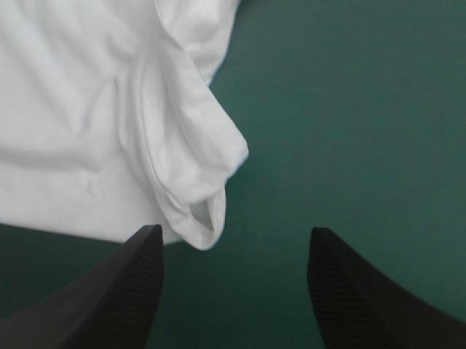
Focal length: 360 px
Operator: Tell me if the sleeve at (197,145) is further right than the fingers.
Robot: no
